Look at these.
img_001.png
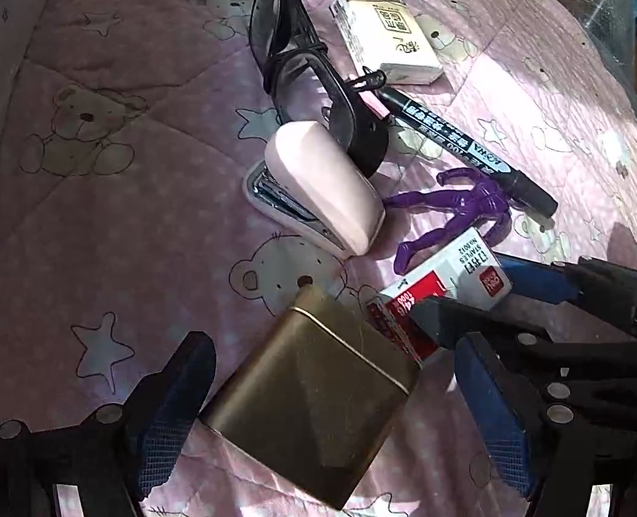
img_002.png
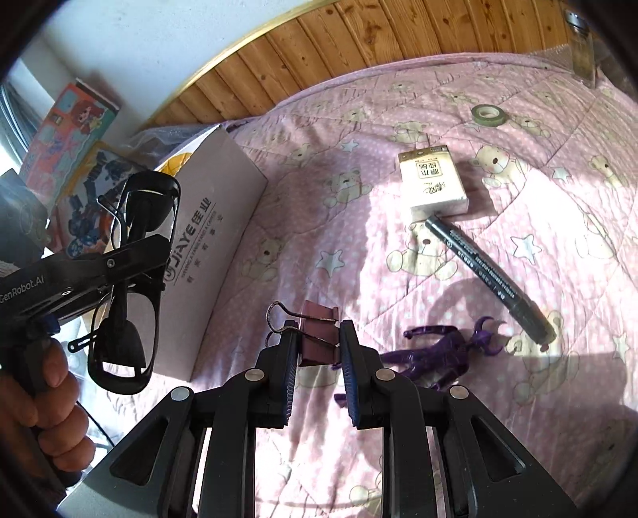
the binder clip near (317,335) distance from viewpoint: 0.117m
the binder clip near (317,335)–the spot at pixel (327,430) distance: 0.094m
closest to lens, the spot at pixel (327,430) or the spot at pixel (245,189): the spot at pixel (327,430)
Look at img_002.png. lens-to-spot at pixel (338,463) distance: 0.133m
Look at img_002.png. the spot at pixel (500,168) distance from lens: 0.184m
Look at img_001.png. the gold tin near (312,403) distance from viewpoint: 0.113m
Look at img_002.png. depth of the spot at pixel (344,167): 0.293m
